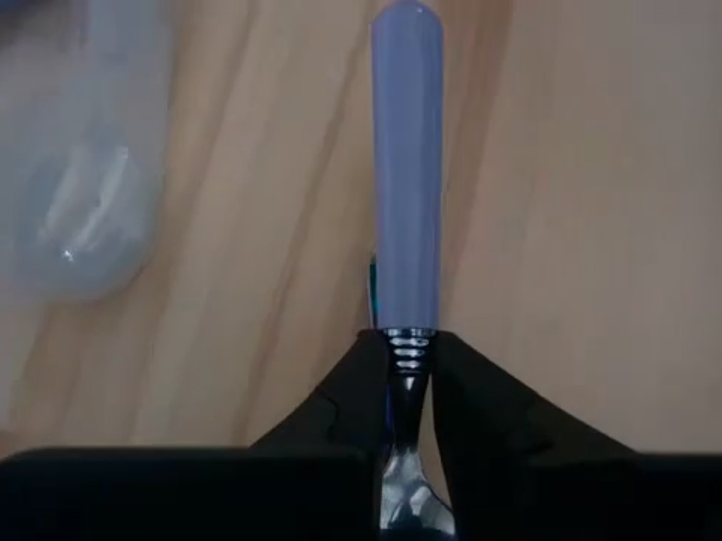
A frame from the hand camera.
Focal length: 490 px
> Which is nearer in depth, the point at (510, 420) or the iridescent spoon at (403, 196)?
It's the point at (510, 420).
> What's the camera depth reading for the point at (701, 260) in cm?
Roughly 15.6 cm from the viewpoint.
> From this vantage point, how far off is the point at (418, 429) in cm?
That's 10.2 cm.
